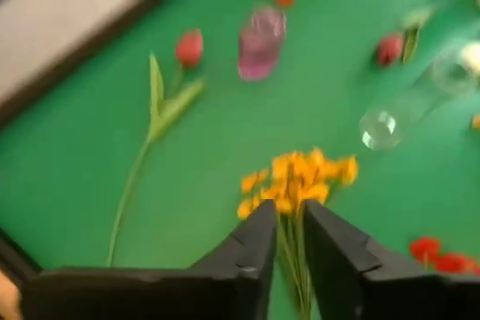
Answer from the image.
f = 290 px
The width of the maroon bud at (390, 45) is 3.5 cm.
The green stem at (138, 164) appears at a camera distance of 36.4 cm.
